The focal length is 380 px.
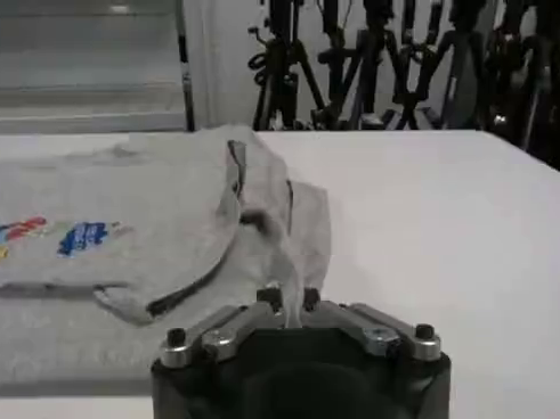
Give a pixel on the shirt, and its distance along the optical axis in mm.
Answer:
[139,228], 313 mm

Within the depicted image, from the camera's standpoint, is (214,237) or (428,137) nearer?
(214,237)

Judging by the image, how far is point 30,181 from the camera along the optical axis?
408 mm

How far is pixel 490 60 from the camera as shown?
1.06 meters

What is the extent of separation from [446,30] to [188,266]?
128.0 centimetres

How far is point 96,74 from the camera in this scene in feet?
4.00

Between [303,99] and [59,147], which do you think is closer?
[59,147]

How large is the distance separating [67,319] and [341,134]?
0.44m

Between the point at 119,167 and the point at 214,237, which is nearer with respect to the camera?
the point at 214,237

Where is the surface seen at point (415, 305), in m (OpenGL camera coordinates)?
(0.086, -0.061, -0.239)

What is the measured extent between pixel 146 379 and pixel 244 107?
1.34 metres

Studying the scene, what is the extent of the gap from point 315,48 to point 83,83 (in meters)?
0.80

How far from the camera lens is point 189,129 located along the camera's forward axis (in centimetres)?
83.8

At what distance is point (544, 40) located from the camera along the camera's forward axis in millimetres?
1096

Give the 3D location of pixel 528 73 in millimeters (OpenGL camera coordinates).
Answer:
(757, 414, -1148)

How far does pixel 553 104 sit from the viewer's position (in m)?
1.08

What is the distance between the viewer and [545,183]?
1.331 feet

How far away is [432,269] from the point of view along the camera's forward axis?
0.27m
